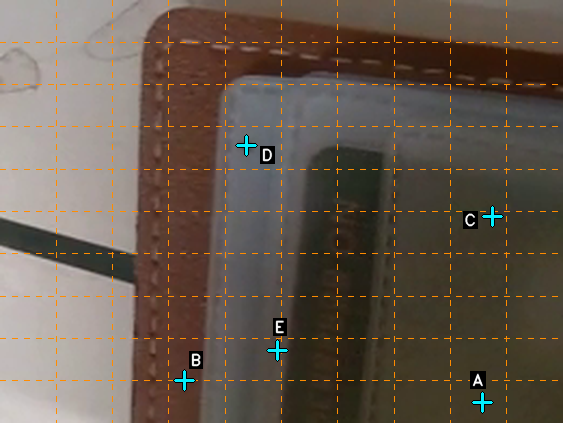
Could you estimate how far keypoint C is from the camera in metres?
0.077
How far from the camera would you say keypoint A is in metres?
0.080
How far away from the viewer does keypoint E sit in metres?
0.088
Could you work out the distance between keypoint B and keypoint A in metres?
0.035
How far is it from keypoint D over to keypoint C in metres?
0.025
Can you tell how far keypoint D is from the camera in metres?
0.086
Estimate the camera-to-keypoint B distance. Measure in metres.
0.098
